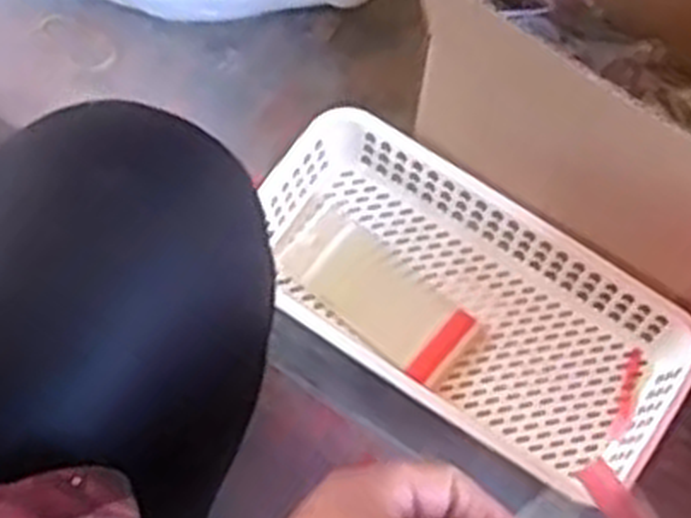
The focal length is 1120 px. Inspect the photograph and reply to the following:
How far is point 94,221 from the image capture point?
0.422 metres

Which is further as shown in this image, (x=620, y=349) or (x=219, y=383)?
(x=620, y=349)

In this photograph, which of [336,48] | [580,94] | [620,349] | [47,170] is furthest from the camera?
[336,48]

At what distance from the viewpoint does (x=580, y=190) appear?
0.617m

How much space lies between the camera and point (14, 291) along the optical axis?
0.415m

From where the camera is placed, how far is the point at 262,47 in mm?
741

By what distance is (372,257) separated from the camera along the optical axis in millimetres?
694

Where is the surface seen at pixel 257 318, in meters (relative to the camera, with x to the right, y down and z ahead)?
(-0.039, 0.026, 0.494)

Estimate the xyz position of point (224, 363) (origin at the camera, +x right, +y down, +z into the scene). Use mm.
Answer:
(-51, 45, 480)

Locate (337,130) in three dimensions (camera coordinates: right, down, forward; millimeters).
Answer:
(-5, -78, 679)

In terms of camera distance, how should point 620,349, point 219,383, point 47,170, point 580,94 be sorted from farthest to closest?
point 620,349
point 580,94
point 219,383
point 47,170

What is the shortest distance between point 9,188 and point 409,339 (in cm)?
31.0

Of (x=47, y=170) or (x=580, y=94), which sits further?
(x=580, y=94)

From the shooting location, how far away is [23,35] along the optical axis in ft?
2.482

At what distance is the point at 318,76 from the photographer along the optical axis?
73.8 cm

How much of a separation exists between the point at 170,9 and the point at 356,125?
0.468 ft

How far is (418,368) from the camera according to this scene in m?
0.664

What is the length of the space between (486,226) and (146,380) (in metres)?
0.299

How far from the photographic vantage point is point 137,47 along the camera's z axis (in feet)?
2.444

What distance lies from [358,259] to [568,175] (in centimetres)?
14.7

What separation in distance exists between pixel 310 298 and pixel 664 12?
271 millimetres

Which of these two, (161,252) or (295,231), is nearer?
(161,252)

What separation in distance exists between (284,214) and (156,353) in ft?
0.828
